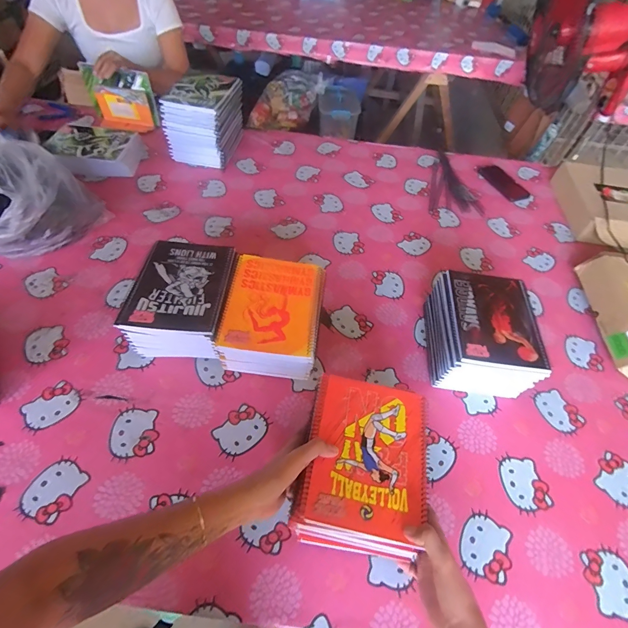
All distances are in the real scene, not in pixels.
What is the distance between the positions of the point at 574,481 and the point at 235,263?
68.5 centimetres

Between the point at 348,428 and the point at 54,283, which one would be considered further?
the point at 54,283

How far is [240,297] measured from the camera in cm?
61.3

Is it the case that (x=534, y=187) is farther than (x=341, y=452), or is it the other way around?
(x=534, y=187)

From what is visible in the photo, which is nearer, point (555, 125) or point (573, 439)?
point (573, 439)

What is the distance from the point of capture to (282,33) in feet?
6.079

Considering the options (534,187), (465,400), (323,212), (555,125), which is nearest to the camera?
(465,400)

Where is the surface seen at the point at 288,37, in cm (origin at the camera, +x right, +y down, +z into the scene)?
(-13.3, -143.3, 184.6)

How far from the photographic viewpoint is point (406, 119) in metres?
2.466

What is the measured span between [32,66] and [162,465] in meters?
1.282

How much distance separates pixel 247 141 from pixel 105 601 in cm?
114.2

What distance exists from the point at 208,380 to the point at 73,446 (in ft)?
0.739

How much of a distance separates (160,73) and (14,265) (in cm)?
98.1

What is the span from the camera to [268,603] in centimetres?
47.0

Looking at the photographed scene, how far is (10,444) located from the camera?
1.846 feet

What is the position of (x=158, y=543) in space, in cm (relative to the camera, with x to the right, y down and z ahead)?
(-16.2, 24.0, 37.1)

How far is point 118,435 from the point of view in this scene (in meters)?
0.579

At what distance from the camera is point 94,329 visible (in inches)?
27.42

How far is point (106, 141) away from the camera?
981 mm

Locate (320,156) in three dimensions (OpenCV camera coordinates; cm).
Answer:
(2.2, -49.9, 112.9)

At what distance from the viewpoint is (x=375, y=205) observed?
995 mm

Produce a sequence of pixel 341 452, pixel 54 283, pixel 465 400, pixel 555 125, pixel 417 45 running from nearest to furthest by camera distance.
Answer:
pixel 341 452
pixel 465 400
pixel 54 283
pixel 555 125
pixel 417 45

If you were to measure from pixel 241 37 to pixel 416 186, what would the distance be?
4.889ft
